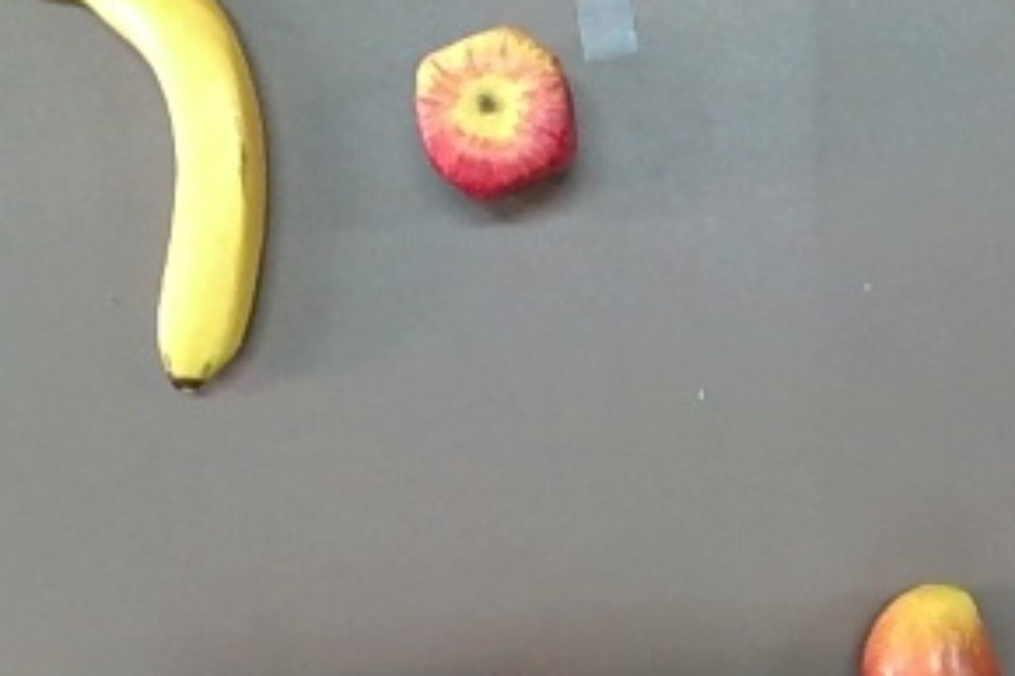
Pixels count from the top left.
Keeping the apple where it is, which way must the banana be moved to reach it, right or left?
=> Right
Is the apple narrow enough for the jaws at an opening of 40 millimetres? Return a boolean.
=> False
